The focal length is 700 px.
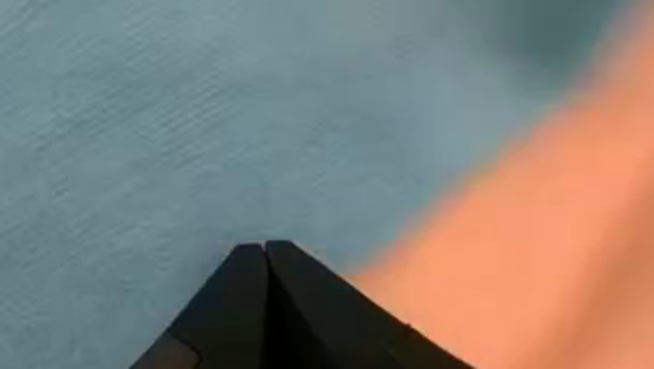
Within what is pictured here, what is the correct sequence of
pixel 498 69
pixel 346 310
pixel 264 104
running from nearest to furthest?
pixel 346 310
pixel 264 104
pixel 498 69

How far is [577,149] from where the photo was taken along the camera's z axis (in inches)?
6.14

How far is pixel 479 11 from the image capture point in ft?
0.496

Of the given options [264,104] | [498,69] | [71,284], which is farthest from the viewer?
[498,69]

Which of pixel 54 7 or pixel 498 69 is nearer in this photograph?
pixel 54 7

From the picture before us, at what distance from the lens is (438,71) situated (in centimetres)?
14.4

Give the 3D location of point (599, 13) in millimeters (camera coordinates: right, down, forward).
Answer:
(59, -38, 165)

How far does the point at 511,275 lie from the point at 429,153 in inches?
1.11

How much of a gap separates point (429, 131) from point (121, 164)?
6.1 cm

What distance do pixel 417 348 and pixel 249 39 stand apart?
0.074 meters

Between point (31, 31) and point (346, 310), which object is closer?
point (346, 310)

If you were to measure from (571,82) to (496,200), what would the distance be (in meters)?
0.034

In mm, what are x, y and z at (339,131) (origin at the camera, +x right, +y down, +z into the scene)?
(2, -10, 133)

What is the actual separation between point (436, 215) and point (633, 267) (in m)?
0.045

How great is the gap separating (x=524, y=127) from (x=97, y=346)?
9.5cm

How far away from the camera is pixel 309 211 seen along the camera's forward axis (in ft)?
0.416

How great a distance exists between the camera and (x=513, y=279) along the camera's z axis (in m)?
0.143

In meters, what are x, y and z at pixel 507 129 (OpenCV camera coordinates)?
(0.035, -0.011, 0.149)

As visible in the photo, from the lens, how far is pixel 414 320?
0.133 metres

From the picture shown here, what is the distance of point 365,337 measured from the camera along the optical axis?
7.4 centimetres

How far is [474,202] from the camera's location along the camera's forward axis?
0.143m

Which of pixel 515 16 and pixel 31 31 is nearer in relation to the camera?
pixel 31 31

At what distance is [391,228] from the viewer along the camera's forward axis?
134 mm
